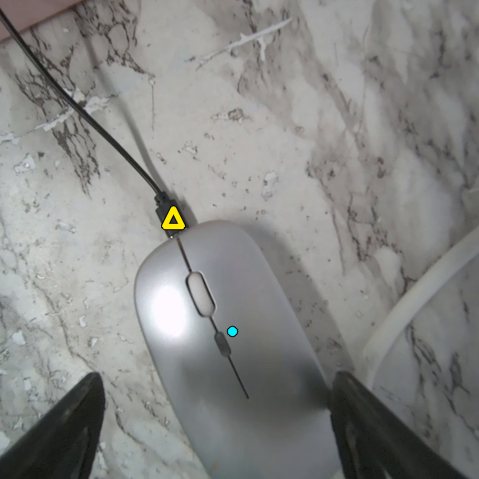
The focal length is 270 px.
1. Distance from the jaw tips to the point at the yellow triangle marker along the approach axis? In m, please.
0.045m.
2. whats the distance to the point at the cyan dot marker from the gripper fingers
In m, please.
0.022m.
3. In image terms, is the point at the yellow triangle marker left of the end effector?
Yep.
